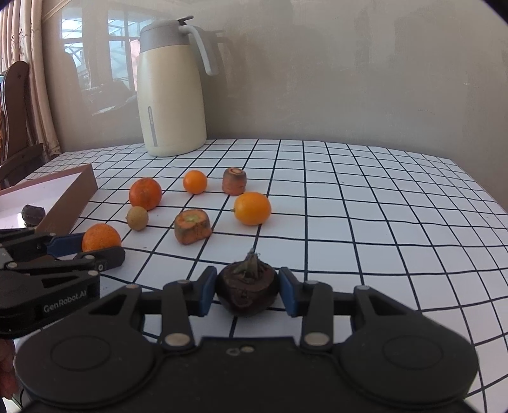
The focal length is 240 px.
Under the rule 'ignore the carrot stub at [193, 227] unless it is the farther of it and the dark fruit at [246, 286] from the lens', is the carrot stub ignored?
no
If a printer prints this photo starting from its top edge, which of the dark fruit at [246, 286] or the cream thermos jug gets printed first?
the cream thermos jug
Is more or less of the cream thermos jug found on the photo's right half than on its left half?
less
If the hand sits mid-frame, which side of it, left or right, has less room to spare because of the brown box at [50, 192]?
left
